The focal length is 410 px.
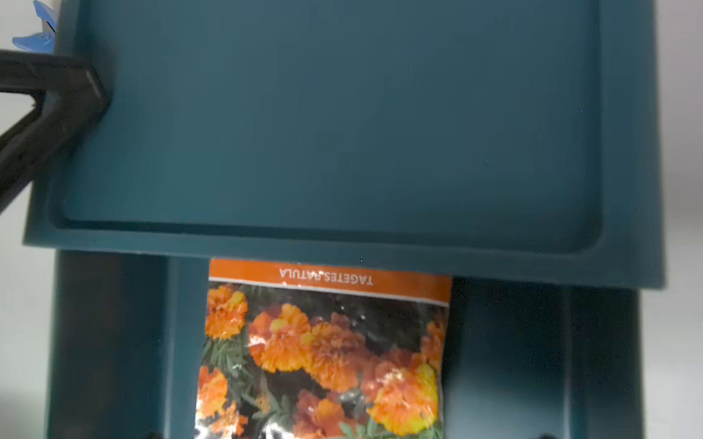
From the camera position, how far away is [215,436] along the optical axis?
175 millimetres

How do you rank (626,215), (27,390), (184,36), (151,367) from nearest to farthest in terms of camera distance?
(626,215) < (184,36) < (151,367) < (27,390)

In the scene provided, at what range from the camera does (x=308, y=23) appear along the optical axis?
4.98 inches

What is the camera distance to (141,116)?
0.133 meters

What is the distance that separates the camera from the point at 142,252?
0.121 m

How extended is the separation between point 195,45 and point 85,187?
0.057m

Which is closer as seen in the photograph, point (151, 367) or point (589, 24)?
point (589, 24)

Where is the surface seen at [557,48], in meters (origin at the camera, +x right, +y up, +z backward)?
(0.052, 0.040, -0.107)

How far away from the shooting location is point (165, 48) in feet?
0.448

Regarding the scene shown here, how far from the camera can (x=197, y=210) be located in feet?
0.400

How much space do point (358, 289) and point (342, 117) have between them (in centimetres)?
7.5

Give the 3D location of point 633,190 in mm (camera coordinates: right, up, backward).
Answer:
(63, 6, -95)

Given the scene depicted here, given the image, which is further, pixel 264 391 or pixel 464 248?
pixel 264 391

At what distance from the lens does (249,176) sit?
12.1 centimetres

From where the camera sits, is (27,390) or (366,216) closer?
(366,216)

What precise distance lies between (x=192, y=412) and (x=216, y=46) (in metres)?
0.151

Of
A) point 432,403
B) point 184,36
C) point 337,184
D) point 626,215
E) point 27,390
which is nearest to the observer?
point 626,215

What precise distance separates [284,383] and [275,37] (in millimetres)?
125

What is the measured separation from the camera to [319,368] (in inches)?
6.68

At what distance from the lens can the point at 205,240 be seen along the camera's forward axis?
11.7cm

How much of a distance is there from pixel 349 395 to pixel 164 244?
9.3 cm

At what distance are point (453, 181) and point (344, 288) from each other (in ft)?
0.259

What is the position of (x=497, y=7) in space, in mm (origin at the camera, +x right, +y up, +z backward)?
(39, 53, -113)
